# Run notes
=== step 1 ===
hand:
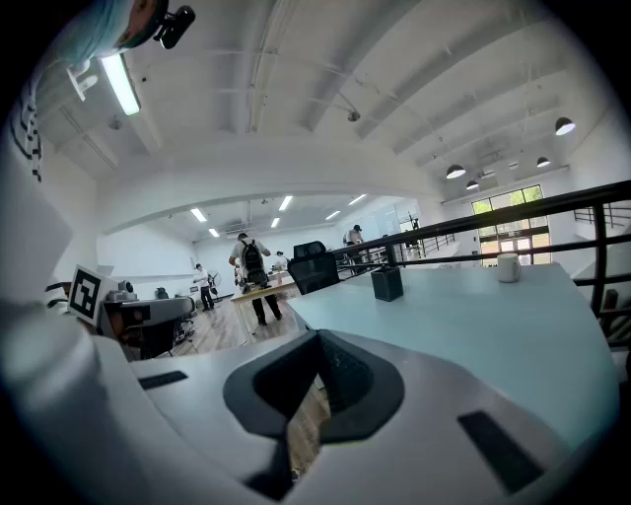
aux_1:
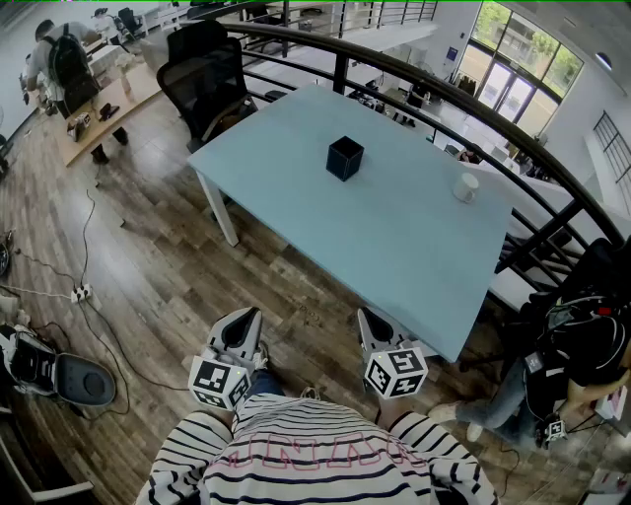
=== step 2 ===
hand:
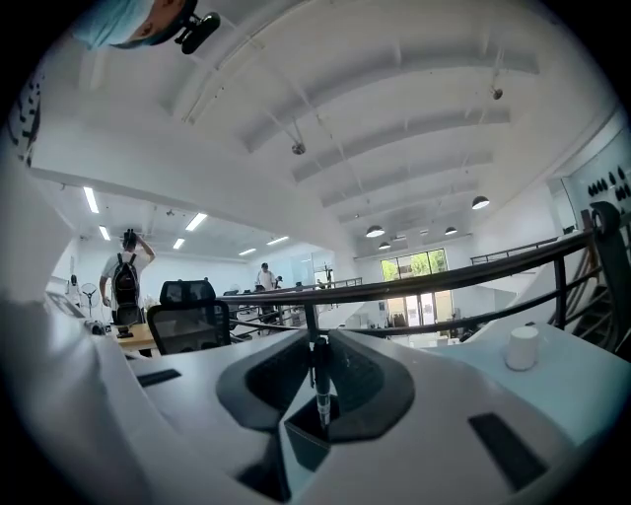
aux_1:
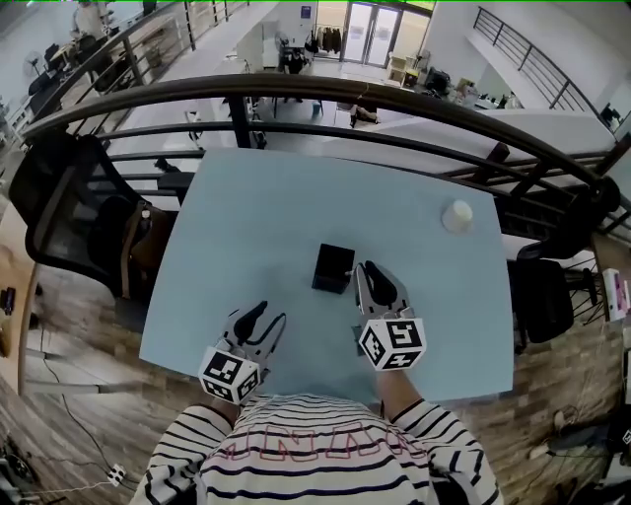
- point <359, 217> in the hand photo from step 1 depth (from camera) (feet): 19.8
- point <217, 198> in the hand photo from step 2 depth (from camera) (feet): 6.7
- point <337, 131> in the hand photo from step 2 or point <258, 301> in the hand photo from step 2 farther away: point <337, 131> in the hand photo from step 2
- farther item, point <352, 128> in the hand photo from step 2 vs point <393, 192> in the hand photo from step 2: point <393, 192> in the hand photo from step 2
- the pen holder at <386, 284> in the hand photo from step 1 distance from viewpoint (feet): 1.8
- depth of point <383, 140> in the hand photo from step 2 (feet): 9.0
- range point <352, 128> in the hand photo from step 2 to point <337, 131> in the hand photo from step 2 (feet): 1.1
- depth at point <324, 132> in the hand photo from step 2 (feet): 8.4
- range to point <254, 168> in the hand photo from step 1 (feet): 7.8
